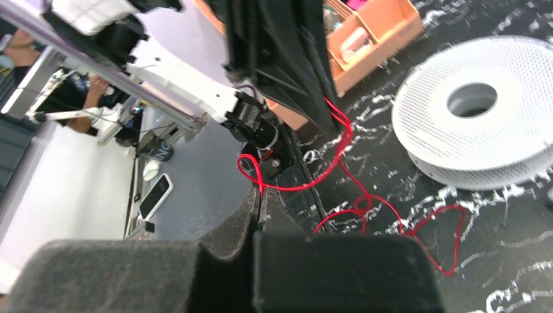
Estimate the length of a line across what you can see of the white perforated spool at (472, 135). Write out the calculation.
Actual size ≈ 20.8 cm
Endpoints: (472, 40), (472, 189)
Size in the image = 189 - 40 = 149 px
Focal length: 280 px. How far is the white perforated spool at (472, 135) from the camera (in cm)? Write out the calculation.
Depth = focal length · actual size / size in the image = 280 · 20.8 / 149 = 39.1 cm
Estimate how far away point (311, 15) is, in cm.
19.3
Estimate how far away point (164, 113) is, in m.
0.88
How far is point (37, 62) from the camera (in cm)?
79.8
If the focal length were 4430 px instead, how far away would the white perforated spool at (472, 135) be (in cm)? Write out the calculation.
Depth = focal length · actual size / size in the image = 4430 · 20.8 / 149 = 618.4 cm
